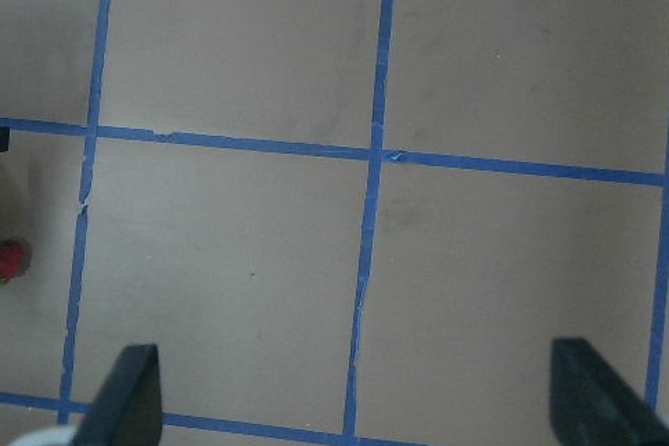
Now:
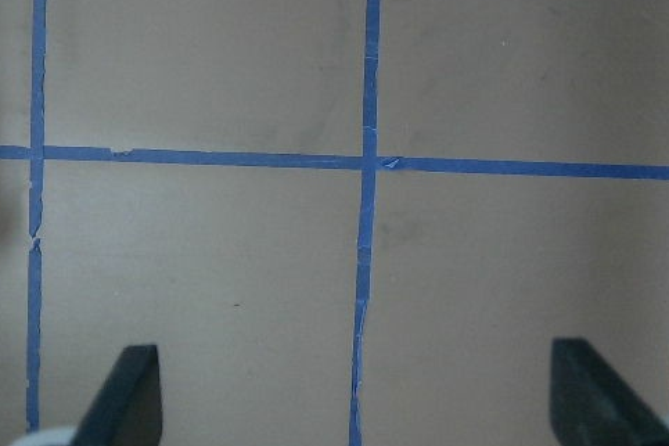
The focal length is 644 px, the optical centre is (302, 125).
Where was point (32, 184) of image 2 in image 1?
[85, 158]
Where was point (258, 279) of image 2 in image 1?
[273, 252]
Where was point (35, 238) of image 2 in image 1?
[83, 205]
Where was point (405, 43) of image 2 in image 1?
[411, 52]
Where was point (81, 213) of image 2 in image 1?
[124, 185]
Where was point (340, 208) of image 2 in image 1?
[348, 194]
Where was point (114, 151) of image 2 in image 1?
[156, 133]
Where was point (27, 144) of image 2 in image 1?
[83, 123]
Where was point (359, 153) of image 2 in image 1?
[367, 145]
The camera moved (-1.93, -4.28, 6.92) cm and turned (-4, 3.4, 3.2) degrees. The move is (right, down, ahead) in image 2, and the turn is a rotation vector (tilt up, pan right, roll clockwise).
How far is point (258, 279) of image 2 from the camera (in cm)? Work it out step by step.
In image 1: (273, 252)
Lens distortion: small
With the camera's turn undone = (273, 252) rotated by (4, -3.4, -3.2) degrees = (241, 209)
Parallax in y = 209 - 279 = -70 px
Pixels from centre = 209 - 125 = 84 px
Depth = (focal length × move down - pixels from centre × move ahead) / parallax = (644 × (-4.28) - 84 × 6.92) / (-70) = (-2756.32 - 581.28) / (-70) = -3337.6 / (-70) = 47.7 cm
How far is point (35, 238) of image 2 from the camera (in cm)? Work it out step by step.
In image 1: (83, 205)
Lens distortion: small
With the camera's turn undone = (83, 205) rotated by (4, -3.4, -3.2) degrees = (45, 174)
Parallax in y = 174 - 238 = -64 px
Pixels from centre = 174 - 125 = 49 px
Depth = (focal length × move down - pixels from centre × move ahead) / parallax = (644 × (-4.28) - 49 × 6.92) / (-64) = (-2756.32 - 339.08) / (-64) = -3095.4 / (-64) = 48.4 cm
